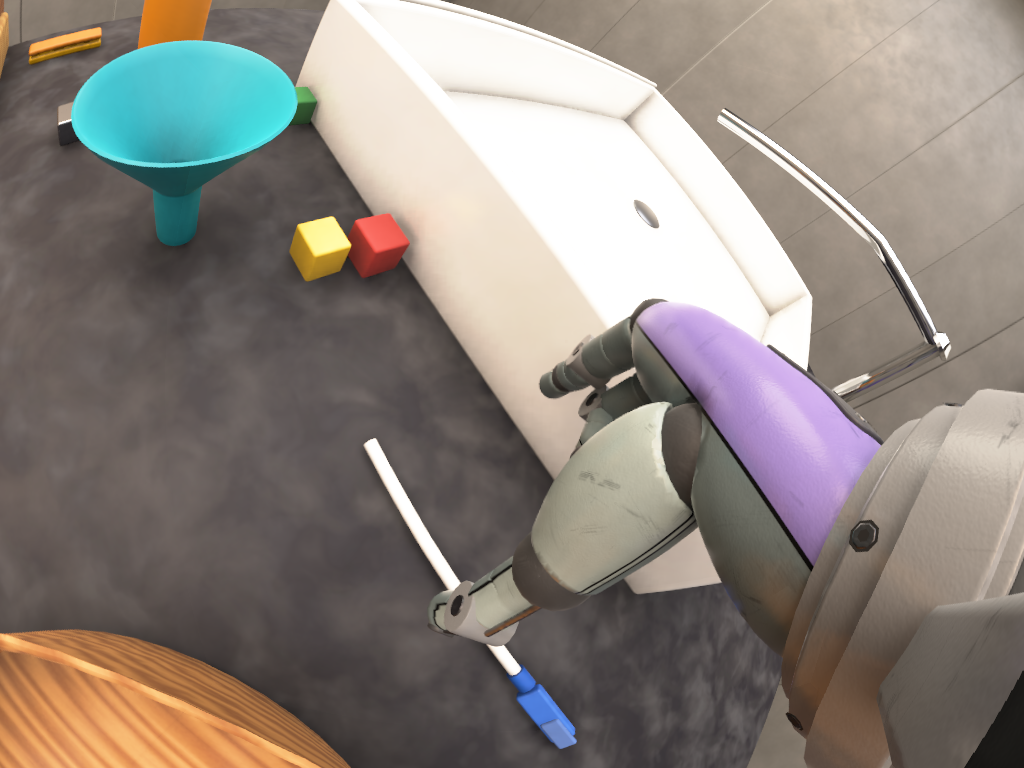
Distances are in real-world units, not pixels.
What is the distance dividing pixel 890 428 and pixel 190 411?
2.020 metres

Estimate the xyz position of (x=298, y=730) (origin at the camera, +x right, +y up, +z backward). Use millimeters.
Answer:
(-84, -136, -121)

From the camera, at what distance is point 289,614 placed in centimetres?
17.7

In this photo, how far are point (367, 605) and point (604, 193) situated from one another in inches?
20.82

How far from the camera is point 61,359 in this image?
14.6 centimetres

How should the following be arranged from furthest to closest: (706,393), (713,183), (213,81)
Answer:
1. (713,183)
2. (213,81)
3. (706,393)

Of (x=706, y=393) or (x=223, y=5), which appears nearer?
(x=706, y=393)

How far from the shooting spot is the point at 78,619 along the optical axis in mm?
110

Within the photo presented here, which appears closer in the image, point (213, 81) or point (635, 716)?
point (213, 81)

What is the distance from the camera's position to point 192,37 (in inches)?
8.25

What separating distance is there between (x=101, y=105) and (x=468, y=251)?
236mm

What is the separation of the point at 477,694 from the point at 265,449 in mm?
181

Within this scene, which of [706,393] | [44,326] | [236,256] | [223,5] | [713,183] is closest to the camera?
[706,393]

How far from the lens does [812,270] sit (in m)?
1.318

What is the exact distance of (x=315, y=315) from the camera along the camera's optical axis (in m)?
0.253

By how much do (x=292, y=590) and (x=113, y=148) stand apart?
238mm

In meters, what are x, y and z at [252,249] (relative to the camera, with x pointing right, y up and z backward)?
(-0.168, 0.087, -0.242)

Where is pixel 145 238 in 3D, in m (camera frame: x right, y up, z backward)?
(-0.228, 0.091, -0.198)

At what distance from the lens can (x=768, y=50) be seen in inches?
41.33

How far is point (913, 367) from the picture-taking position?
38.0 centimetres

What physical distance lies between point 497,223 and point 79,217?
0.278 metres

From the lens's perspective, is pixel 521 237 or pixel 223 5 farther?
pixel 223 5

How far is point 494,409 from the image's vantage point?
30.4 cm
